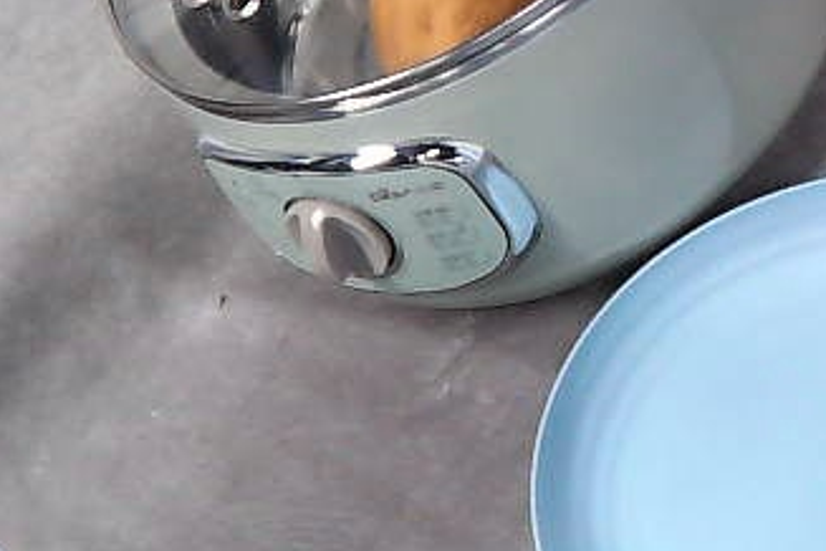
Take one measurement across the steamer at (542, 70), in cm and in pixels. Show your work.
True size: about 22.6 cm
Opposite edges: (145, 70), (814, 70)
Size in the image = 814 - 145 = 669 px
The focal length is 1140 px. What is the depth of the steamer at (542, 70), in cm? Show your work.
Depth = focal length * true size / size in the image = 1140 * 22.6 / 669 = 38.5 cm
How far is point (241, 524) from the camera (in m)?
0.46
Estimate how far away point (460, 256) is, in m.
0.38
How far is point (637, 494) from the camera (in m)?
0.39
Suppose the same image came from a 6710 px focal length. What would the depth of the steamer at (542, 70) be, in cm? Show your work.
Depth = focal length * true size / size in the image = 6710 * 22.6 / 669 = 226.7 cm
